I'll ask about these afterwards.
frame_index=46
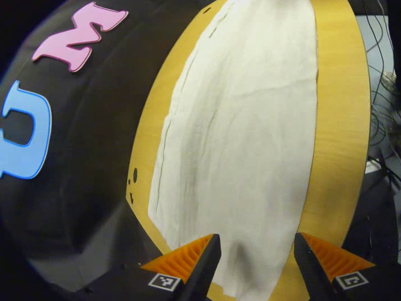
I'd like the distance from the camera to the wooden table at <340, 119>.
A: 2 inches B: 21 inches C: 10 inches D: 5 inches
D
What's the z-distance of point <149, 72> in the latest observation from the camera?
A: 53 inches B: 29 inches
B
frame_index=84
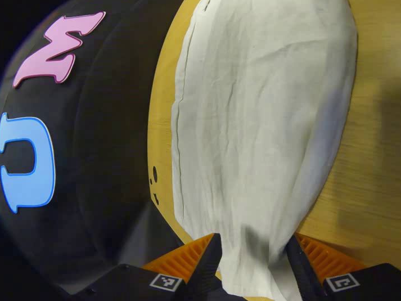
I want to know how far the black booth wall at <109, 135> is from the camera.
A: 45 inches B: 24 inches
B
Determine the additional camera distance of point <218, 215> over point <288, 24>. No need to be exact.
4 inches.
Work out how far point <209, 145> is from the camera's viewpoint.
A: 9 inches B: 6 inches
A
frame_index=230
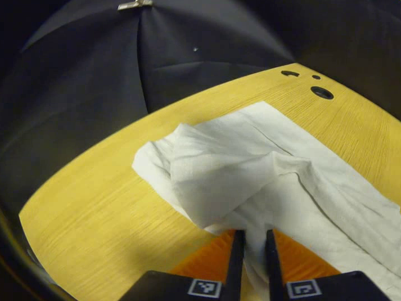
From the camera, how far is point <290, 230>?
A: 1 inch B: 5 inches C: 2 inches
B
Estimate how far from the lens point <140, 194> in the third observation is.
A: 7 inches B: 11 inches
A
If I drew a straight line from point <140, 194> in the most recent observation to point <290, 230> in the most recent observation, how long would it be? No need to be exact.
6 inches.
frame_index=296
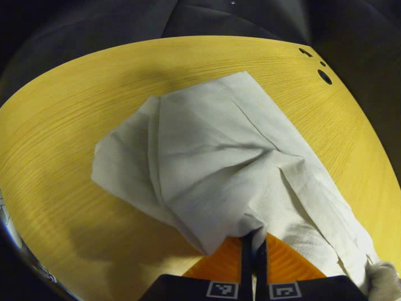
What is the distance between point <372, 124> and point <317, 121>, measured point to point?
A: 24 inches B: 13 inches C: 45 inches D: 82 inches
B
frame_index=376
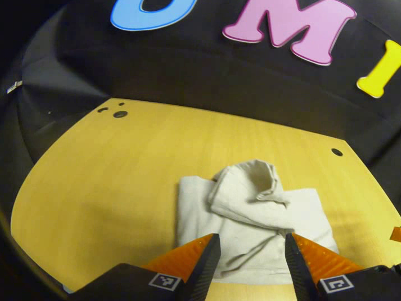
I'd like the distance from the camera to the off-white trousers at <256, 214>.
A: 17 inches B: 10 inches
B
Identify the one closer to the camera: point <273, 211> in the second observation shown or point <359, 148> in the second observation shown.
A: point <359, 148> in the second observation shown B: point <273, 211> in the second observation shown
A
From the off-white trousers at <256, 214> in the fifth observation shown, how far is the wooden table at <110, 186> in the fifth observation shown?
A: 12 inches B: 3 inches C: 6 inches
A
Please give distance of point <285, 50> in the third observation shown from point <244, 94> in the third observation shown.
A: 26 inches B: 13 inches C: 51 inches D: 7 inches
B
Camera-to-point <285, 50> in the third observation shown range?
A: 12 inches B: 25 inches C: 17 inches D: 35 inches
C
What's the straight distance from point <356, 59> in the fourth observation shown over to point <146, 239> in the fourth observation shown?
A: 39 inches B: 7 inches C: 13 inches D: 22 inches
D
